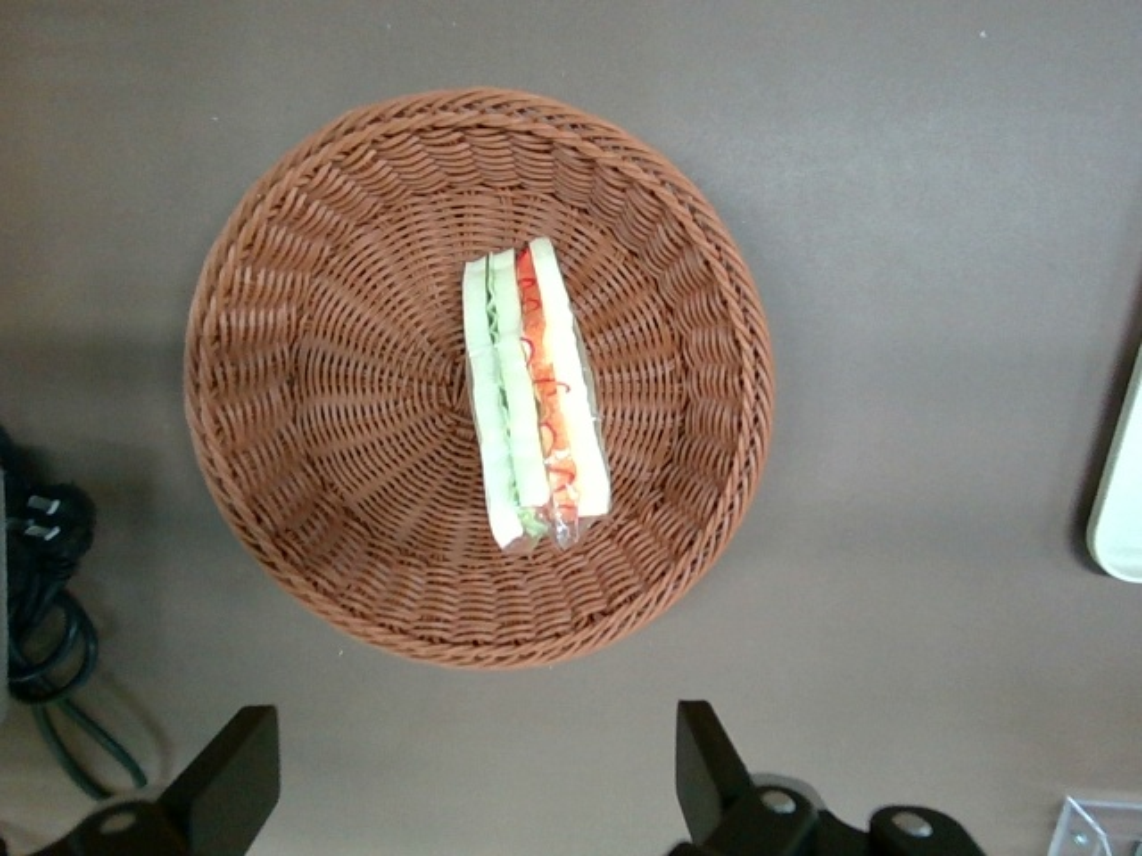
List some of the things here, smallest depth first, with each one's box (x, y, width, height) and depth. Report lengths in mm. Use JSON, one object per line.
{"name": "wrapped sandwich", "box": [462, 237, 148, 314], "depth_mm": 289}
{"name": "brown wicker basket", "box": [186, 89, 587, 580], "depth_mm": 384}
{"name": "black power cable", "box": [0, 428, 148, 371], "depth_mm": 428}

